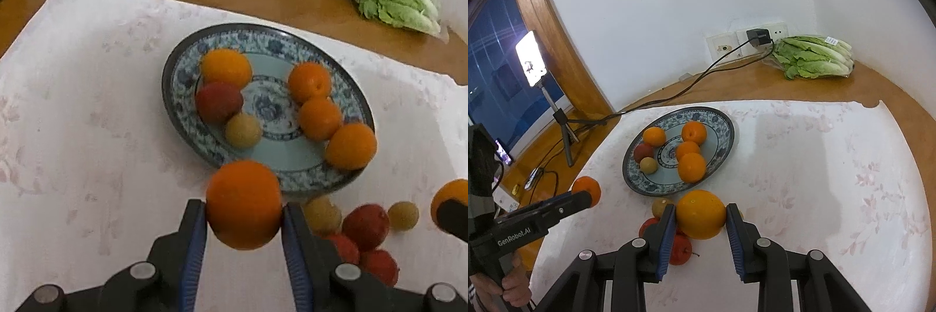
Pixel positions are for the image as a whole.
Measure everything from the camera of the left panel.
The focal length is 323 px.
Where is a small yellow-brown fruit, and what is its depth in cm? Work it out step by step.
Position in the image: (242, 129)
Edges: (230, 144), (255, 119)
Size in the image = √((255 - 230)² + (144 - 119)²) = 35 px
True size ≈ 2.4 cm
Depth = focal length · true size / size in the image = 323 · 2.4 / 35 = 22.1 cm
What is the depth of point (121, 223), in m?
0.174
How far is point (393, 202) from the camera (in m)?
0.240
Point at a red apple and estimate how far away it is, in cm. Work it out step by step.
Position in the image: (219, 101)
Edges: (195, 104), (242, 104)
Size in the image = 242 - 195 = 47 px
True size ≈ 3.2 cm
Depth = focal length · true size / size in the image = 323 · 3.2 / 47 = 22.0 cm
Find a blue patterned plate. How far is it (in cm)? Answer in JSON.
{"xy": [181, 62], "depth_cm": 24.9}
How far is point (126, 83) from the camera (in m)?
0.238
